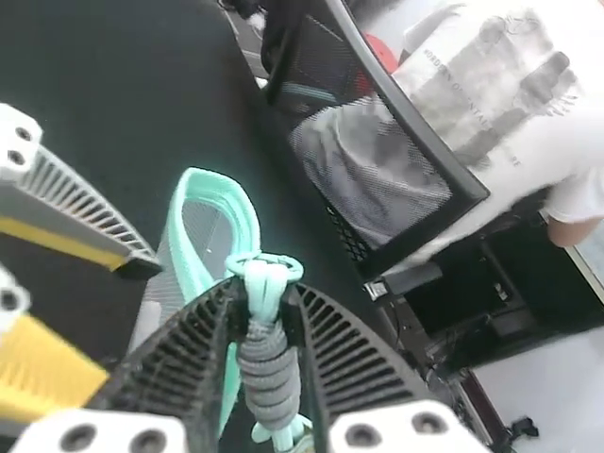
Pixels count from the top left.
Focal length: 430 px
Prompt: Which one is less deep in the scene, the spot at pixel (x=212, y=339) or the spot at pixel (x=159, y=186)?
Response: The spot at pixel (x=212, y=339).

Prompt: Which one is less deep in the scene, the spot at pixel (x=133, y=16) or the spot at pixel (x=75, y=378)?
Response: The spot at pixel (x=75, y=378).

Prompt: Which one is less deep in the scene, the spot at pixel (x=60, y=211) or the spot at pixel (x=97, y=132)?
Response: The spot at pixel (x=60, y=211).

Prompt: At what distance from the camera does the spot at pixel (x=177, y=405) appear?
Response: 0.081 m.

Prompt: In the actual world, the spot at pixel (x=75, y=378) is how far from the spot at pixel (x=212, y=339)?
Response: 0.051 m.

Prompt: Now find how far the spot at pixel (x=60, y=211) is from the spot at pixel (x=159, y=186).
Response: 0.316 m.

